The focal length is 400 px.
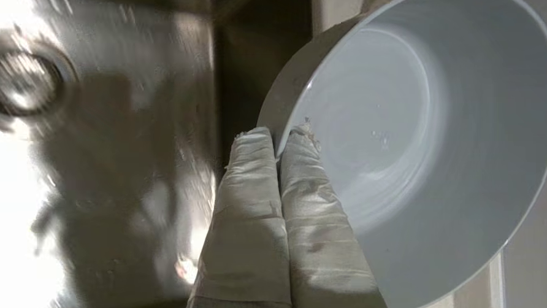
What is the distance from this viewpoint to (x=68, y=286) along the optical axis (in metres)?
0.426

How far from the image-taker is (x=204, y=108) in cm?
53.6

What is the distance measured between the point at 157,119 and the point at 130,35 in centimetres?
11.1

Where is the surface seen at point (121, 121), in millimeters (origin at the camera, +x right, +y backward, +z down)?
(-189, -476, -41)

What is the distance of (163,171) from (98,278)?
150 mm

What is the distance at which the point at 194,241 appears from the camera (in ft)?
1.648

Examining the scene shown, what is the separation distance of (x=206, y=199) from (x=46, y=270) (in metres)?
0.207

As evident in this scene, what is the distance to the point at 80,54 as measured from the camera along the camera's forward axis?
457 millimetres

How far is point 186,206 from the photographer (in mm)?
503

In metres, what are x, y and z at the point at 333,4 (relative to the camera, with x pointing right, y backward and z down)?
(0.055, -0.383, -0.140)

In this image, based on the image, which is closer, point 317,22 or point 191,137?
point 317,22

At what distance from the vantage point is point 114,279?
45.0 cm

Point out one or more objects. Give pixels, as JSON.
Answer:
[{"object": "white bowl", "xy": [423, 148]}]

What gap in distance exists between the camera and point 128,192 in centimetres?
47.0

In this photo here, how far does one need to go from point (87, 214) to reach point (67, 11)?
0.793 feet

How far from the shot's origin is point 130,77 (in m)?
0.486
